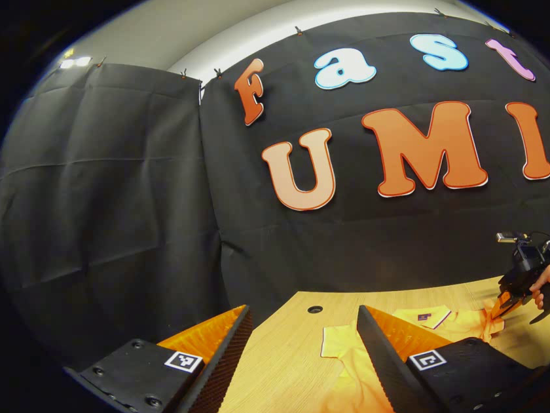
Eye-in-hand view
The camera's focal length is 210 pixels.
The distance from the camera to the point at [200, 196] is 95.6 cm.
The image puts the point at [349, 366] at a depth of 31.7 cm.
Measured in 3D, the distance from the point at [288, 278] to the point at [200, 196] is 59.0 cm.
